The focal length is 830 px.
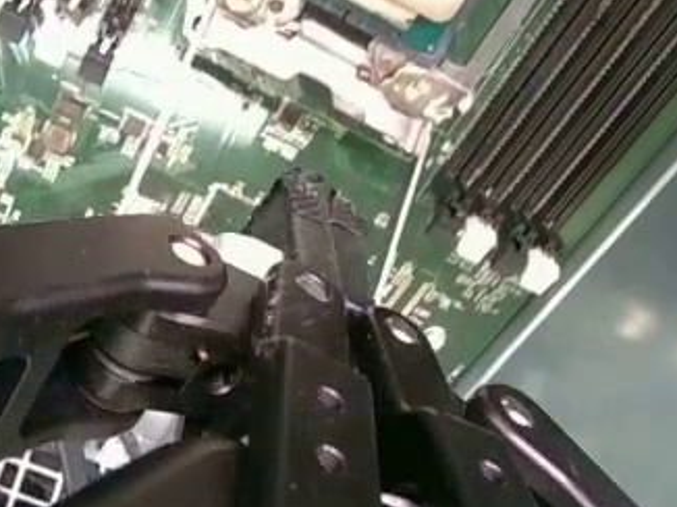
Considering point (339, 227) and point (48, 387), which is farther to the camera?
point (339, 227)

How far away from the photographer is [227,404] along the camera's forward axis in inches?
3.97

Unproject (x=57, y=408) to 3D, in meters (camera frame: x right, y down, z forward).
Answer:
(-0.036, 0.020, 0.101)

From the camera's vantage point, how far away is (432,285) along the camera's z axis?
0.243 metres

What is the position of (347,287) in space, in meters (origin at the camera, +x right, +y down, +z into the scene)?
(0.001, 0.006, 0.136)

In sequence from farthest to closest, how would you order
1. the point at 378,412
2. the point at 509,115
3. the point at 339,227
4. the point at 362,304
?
1. the point at 509,115
2. the point at 339,227
3. the point at 362,304
4. the point at 378,412

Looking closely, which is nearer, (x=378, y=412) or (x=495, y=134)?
(x=378, y=412)

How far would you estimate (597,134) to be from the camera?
8.57 inches

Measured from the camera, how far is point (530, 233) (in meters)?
0.220

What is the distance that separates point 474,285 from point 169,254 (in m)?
0.149

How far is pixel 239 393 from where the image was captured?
99 millimetres

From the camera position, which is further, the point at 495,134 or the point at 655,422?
the point at 495,134

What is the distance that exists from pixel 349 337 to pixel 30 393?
0.050m

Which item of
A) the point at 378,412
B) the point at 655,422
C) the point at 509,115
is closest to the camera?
the point at 378,412

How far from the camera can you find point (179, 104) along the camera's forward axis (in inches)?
8.22

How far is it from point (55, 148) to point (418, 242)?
102 millimetres

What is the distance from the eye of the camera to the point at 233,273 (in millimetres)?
124

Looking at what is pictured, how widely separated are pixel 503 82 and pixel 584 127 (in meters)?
0.024

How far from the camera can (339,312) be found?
0.397 feet

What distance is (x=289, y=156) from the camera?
219 millimetres

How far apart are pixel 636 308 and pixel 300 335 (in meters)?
0.130

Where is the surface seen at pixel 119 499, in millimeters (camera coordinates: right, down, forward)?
(-19, 22, 71)

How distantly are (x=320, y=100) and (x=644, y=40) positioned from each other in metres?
0.078
